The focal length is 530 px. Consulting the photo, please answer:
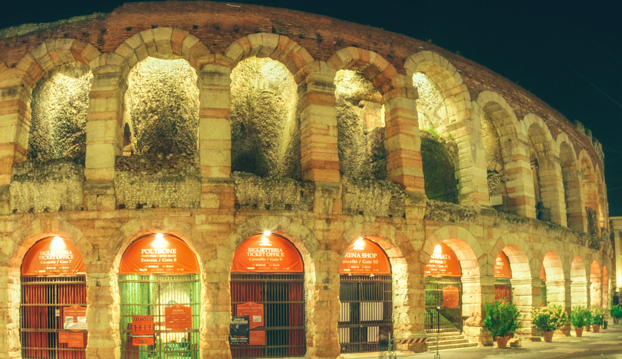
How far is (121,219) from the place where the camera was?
15.0 metres

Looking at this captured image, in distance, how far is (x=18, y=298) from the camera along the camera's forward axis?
1523cm

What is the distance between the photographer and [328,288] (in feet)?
52.7

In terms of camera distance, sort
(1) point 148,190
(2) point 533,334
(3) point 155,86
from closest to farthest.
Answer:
1. (1) point 148,190
2. (3) point 155,86
3. (2) point 533,334

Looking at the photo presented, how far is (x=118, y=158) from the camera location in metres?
15.7

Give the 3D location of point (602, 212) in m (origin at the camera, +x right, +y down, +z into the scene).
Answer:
(16.94, 2.10, 33.40)

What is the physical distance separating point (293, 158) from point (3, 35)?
10748 millimetres

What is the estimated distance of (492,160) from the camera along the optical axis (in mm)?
24988

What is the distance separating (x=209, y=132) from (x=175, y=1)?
15.1ft

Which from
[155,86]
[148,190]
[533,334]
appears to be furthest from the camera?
[533,334]

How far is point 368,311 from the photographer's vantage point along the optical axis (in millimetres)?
17678

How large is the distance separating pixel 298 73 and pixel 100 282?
9.26 meters

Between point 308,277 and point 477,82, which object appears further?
point 477,82

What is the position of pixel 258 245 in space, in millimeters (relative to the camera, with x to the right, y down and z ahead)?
(-1640, 2055, 15985)

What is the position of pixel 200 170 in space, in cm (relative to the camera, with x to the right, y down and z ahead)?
(-333, -27, 1551)

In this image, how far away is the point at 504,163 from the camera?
24.2 m

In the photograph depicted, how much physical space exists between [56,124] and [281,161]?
8.00 meters

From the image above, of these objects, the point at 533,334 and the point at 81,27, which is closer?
the point at 81,27

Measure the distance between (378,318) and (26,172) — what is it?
486 inches

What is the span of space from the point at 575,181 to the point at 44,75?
82.5ft

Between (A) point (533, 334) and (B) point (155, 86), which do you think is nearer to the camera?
(B) point (155, 86)

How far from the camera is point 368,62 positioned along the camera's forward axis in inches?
748

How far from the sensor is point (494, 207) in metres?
22.5
